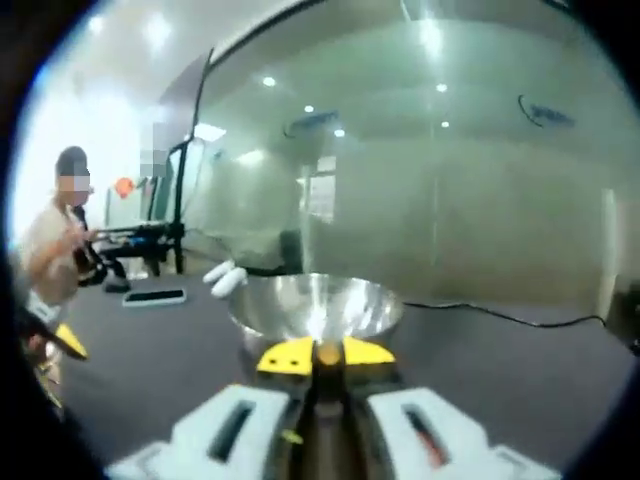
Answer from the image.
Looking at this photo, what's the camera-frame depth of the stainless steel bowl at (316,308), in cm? Approximately 30 centimeters
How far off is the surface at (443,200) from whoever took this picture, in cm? Approximately 49 centimeters
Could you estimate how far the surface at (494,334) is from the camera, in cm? Approximately 26 centimeters
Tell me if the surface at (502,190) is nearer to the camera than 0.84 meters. Yes
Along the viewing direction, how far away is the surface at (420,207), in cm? Approximately 52 centimeters
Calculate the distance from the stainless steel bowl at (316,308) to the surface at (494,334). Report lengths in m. Approximately 0.32 meters
